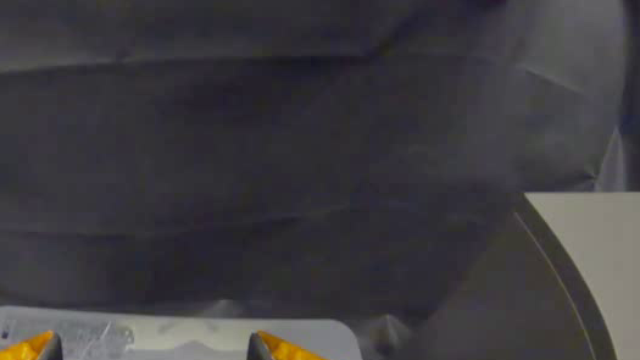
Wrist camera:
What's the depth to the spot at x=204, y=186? 20.2 inches
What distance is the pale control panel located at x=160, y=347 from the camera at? 9.7 inches
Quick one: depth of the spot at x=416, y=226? 29.1 inches
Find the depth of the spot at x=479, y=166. 26.8 inches
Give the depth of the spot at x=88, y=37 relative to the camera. 12.7 inches
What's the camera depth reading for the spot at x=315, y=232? 26.0 inches
